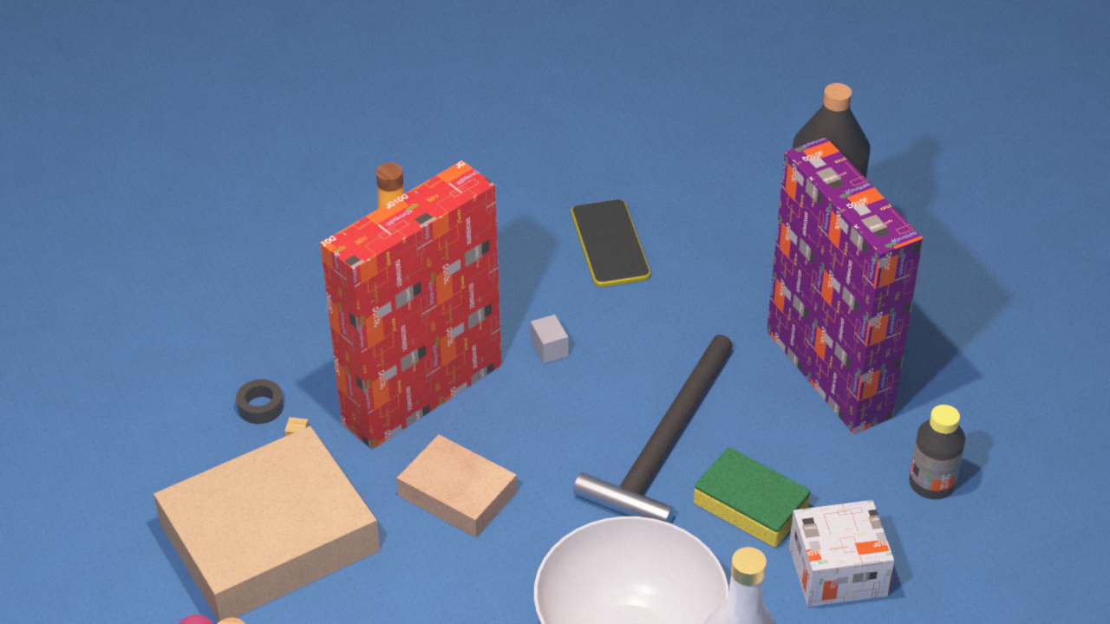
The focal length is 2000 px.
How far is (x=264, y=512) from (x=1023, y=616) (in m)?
0.809

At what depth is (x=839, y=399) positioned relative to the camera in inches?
89.55

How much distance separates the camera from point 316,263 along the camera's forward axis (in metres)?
2.478

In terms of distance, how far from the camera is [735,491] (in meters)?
2.171

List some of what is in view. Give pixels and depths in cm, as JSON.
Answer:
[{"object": "box", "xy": [266, 523], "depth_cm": 211.5}, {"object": "hammer", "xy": [656, 445], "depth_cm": 222.8}]

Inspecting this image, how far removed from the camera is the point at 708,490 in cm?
217.2

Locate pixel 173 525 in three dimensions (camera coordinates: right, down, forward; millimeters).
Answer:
(-404, 226, 2114)

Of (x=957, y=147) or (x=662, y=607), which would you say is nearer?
(x=662, y=607)

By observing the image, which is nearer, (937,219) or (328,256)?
(328,256)

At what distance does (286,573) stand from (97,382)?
15.77 inches

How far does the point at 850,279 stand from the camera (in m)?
2.153

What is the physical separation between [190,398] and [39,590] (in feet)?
0.999

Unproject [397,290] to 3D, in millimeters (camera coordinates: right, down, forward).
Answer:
(-168, -23, 2133)

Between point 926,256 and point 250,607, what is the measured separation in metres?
0.952

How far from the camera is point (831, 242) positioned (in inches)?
85.20

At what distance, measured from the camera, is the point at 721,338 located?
92.39 inches

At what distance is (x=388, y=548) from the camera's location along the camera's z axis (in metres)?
2.159

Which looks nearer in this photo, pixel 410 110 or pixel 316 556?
pixel 316 556
